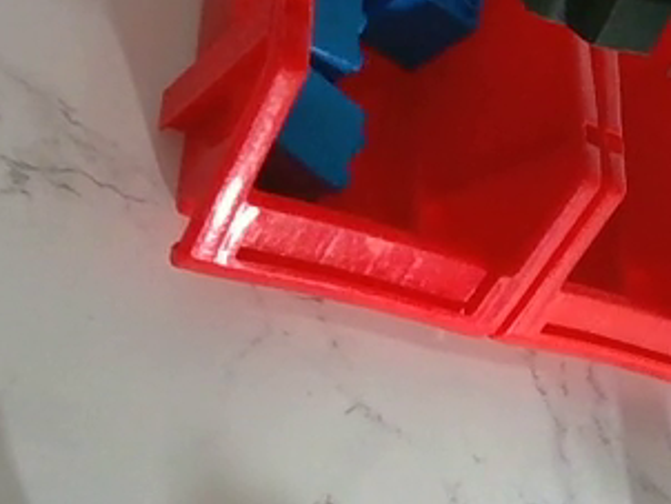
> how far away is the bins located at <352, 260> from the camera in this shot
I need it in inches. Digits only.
10.4
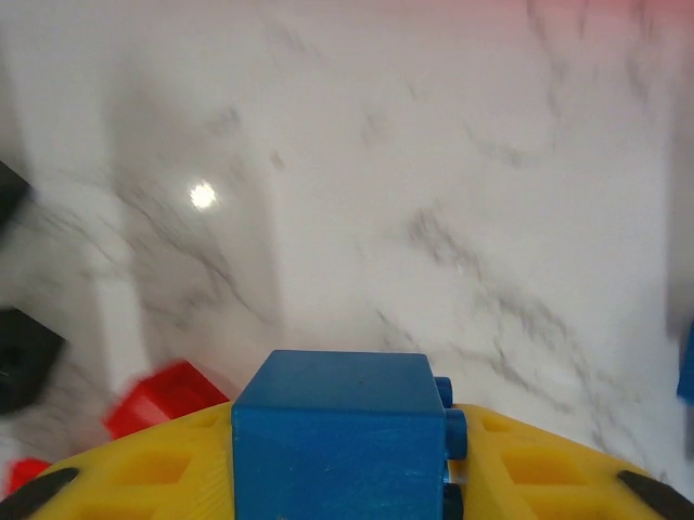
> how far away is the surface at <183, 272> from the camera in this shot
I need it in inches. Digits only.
6.5
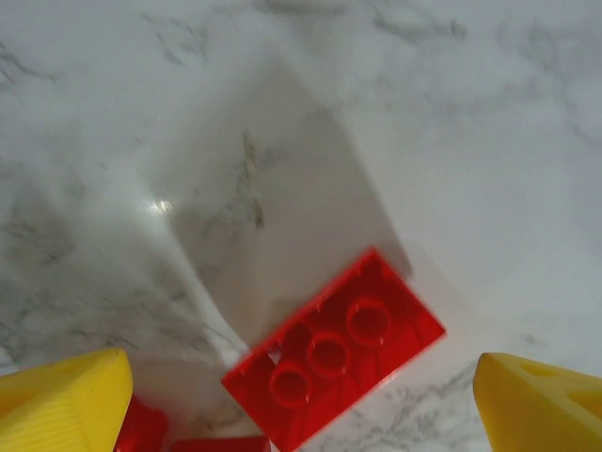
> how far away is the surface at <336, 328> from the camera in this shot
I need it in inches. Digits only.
4.4
